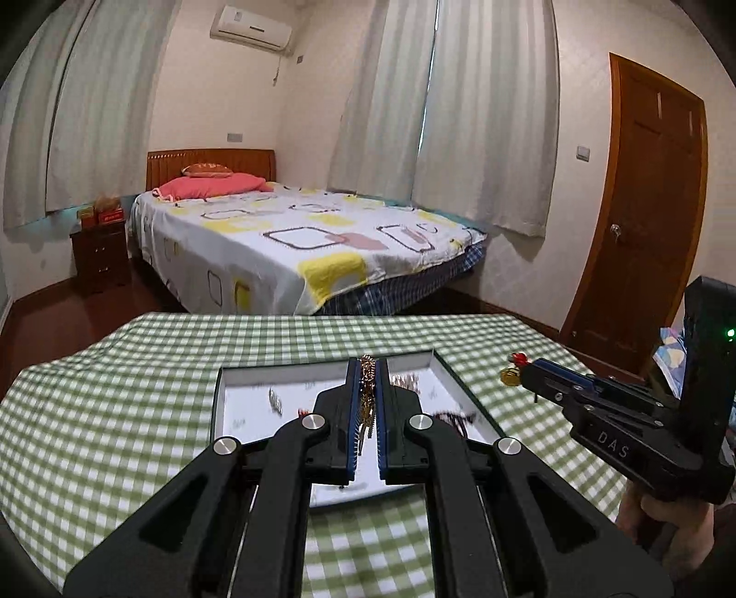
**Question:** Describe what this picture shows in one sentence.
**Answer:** In a bedroom, a black gripper holds a dangling gold-colored chain-like item above a white tray on a green-and-white checkered cloth, while a hand holds another gripper at the right.

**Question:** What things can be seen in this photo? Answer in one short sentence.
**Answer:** There is a bed, a nightstand, curtains, an air conditioner, a door, a checkered cloth, a white tray with small jewelry-like items, and black grippers.

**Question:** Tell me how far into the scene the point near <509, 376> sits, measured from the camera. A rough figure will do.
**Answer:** 19 centimeters or so.

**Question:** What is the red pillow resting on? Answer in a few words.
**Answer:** On the bed

